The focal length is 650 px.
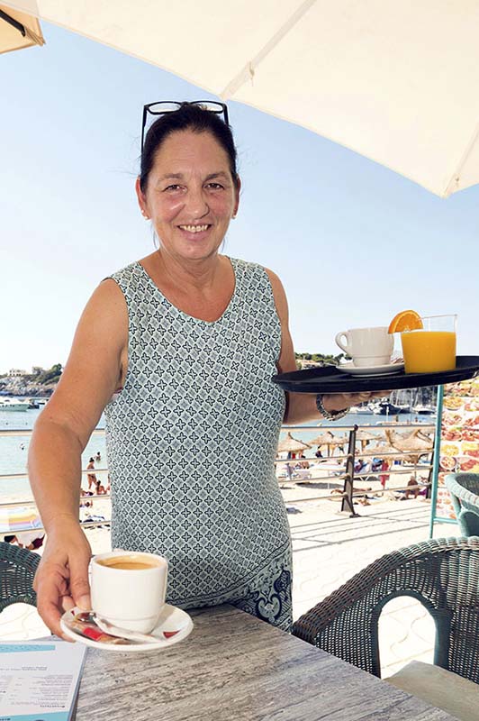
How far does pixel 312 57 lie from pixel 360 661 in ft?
7.22

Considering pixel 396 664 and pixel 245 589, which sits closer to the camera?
pixel 245 589

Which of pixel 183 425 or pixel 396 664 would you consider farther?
pixel 396 664

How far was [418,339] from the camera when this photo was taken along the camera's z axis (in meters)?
1.52

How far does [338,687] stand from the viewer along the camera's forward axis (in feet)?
3.31

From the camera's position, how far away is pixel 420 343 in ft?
4.99

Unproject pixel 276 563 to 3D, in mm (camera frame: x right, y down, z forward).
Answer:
(83, 450, 1440)

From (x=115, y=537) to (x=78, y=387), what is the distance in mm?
392

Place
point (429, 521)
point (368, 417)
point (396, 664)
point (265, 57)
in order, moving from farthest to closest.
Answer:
1. point (368, 417)
2. point (429, 521)
3. point (396, 664)
4. point (265, 57)

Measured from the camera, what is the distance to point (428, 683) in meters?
1.49

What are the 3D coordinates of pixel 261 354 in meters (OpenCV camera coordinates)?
(0.05, -0.01, 1.48)

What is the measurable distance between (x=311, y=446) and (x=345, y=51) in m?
7.48

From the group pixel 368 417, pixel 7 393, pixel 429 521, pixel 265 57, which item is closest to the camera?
pixel 265 57

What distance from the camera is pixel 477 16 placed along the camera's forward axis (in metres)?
2.37

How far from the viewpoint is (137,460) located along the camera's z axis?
4.42 ft

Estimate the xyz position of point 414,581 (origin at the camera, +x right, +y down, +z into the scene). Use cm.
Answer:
(42, 54, 157)

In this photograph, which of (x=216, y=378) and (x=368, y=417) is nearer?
(x=216, y=378)

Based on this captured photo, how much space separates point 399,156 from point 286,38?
2.51ft

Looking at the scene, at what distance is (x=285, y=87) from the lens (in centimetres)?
269

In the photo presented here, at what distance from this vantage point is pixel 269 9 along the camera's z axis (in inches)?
93.4

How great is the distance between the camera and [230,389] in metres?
1.39

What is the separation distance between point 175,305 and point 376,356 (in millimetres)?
526

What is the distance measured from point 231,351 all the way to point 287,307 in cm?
27
